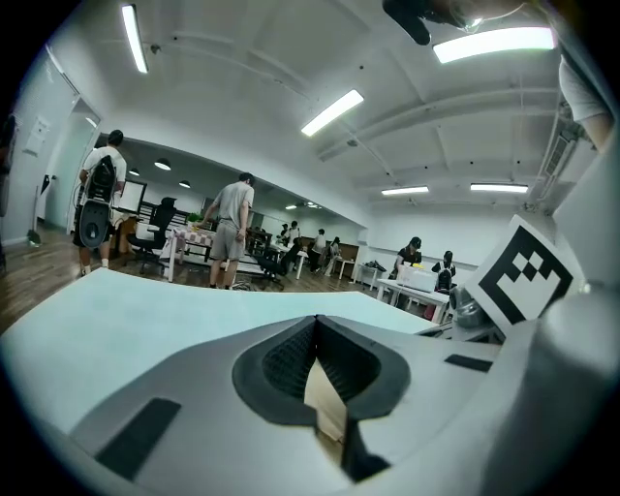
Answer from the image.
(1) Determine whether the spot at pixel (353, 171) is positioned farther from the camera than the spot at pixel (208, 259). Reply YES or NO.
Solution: YES
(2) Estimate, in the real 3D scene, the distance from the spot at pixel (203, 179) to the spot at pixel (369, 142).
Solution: 17.0 ft
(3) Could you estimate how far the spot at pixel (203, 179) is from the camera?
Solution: 13.6 ft
